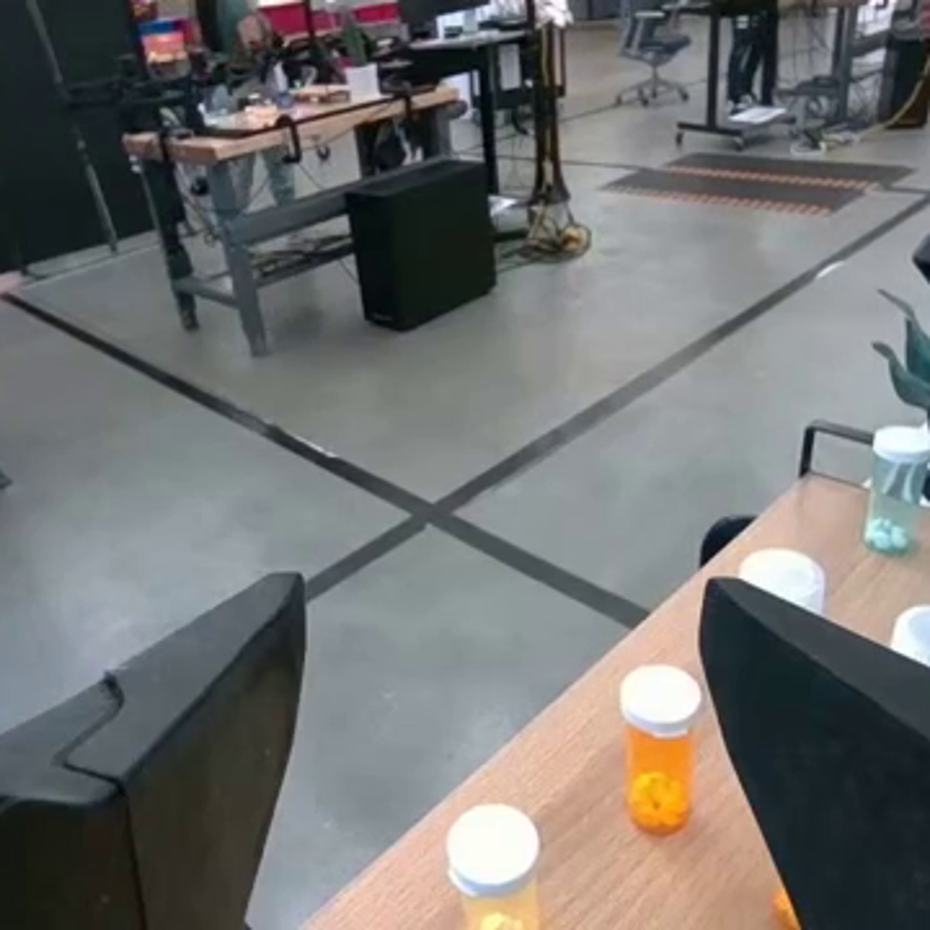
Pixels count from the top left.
[request] If the photo were rotated 90 degrees counterclockwise, would the orange medicine bottle at pixel x=660, y=688 appear above or below the white cap at pixel x=494, y=843?
Options: below | above
[reply] above
[request] Copying the photo's arrangement of the orange medicine bottle at pixel x=660, y=688 and the white cap at pixel x=494, y=843 onto a shelf, which side would the white cap at pixel x=494, y=843 occupy, right or left?
Options: left | right
[reply] left
